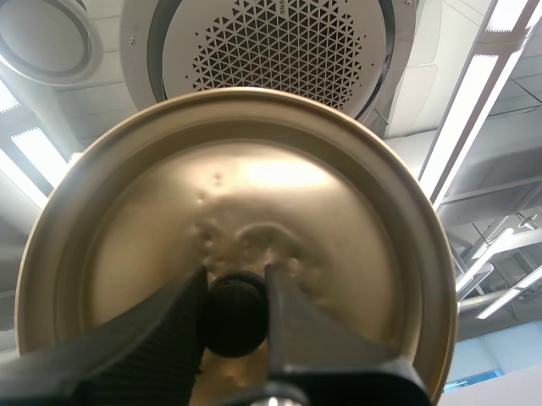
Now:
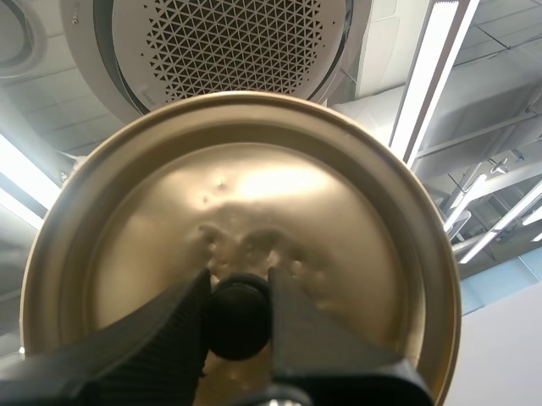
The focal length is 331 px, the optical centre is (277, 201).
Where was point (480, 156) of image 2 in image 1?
[508, 209]
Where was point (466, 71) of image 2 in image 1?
[499, 123]
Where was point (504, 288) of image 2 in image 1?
[525, 352]
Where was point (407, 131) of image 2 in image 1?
[435, 175]
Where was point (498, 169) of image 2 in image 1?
[526, 225]
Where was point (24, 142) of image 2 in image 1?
[64, 144]
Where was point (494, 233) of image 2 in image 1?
[518, 290]
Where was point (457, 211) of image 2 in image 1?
[479, 263]
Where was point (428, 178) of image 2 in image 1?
[452, 225]
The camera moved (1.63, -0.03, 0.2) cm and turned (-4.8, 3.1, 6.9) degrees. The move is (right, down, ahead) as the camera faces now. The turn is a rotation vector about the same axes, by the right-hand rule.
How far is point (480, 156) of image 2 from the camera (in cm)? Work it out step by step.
In image 1: (508, 209)
Lens distortion: small
With the camera's turn undone = (508, 209) rotated by (4.8, -3.1, -6.9) degrees = (481, 156)
Disparity in x = 481 − 480 = 1 px, too small to triangulate
Estimated depth ≈ 320.8 cm
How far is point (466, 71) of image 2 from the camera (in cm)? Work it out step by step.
In image 1: (499, 123)
Lens distortion: small
With the camera's turn undone = (499, 123) rotated by (4.8, -3.1, -6.9) degrees = (467, 71)
Disparity in x = 467 − 466 = 1 px, too small to triangulate
Estimated depth ≈ 272.2 cm
